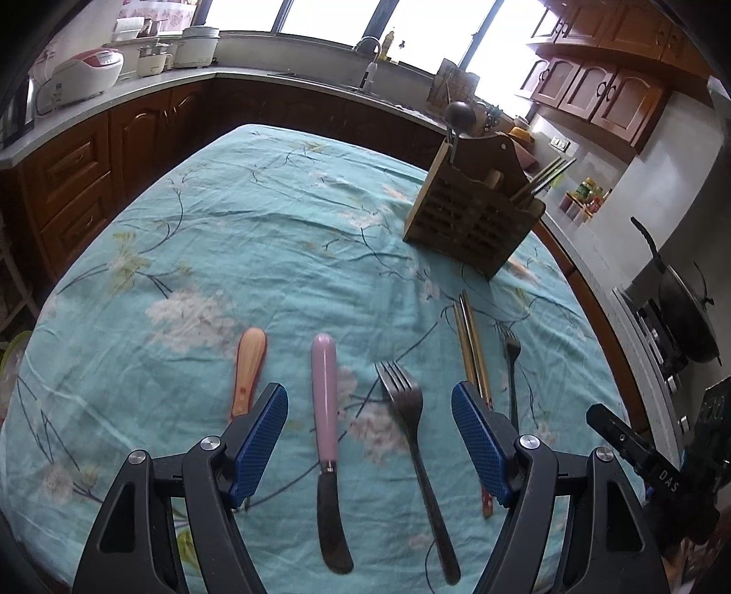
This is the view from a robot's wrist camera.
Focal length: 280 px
Say which is nearer to the lens: the spot at x=532, y=188 or the spot at x=277, y=376. -> The spot at x=277, y=376
What's the camera depth reading for the spot at x=312, y=440? -> 14.6 centimetres
Which is closer to where the photo was taken from, the spot at x=287, y=442 or the spot at x=264, y=407? -> The spot at x=264, y=407
Which is the more faraway one, the spot at x=261, y=430 or the spot at x=542, y=431? -> The spot at x=542, y=431
how far apart the spot at x=261, y=430 and the spot at x=277, y=376 -> 8.6 centimetres
I want to know how far the spot at x=532, y=188 is from the spot at x=542, y=431. -> 26.2 centimetres
